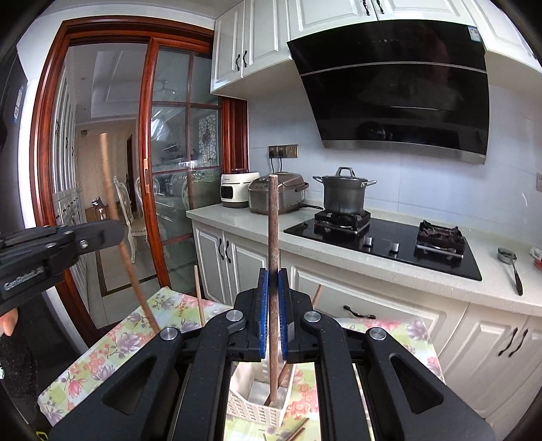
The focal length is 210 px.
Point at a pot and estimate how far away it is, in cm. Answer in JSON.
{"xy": [343, 192], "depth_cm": 83.2}
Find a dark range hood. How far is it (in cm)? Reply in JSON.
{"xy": [390, 84], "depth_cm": 64.0}
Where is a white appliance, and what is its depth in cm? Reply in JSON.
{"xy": [234, 186], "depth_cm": 129.0}
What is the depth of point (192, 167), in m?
1.462
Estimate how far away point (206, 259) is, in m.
1.326
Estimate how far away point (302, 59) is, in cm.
77.0
